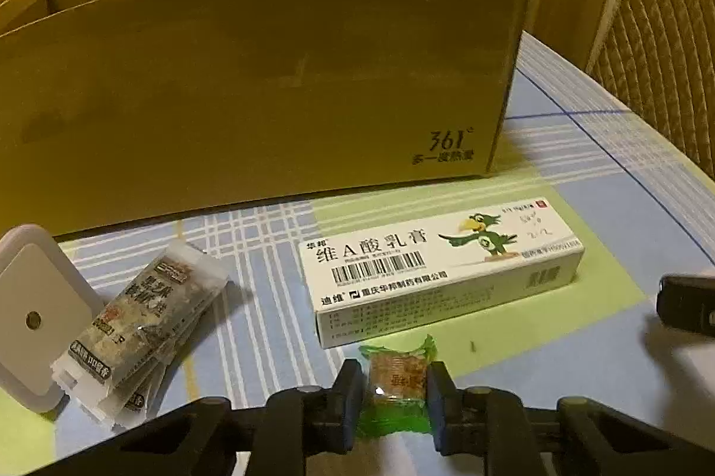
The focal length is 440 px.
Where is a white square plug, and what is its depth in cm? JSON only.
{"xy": [19, 320], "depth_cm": 13.0}
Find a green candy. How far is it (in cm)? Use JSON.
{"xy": [395, 395], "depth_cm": 14.4}
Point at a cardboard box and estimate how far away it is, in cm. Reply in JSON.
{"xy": [231, 95], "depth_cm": 18.1}
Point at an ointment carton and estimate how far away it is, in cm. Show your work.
Location: (444, 273)
Endpoints: (433, 216), (456, 316)
Apparent span = √((456 - 433)² + (316 - 216)²) = 103 px
Physical span ≈ 4.6 cm
Distance = focal length · physical span / apparent span = 440 · 4.6 / 103 = 19.7 cm
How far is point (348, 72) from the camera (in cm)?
18.9
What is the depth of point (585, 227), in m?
0.245
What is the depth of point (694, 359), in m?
0.185
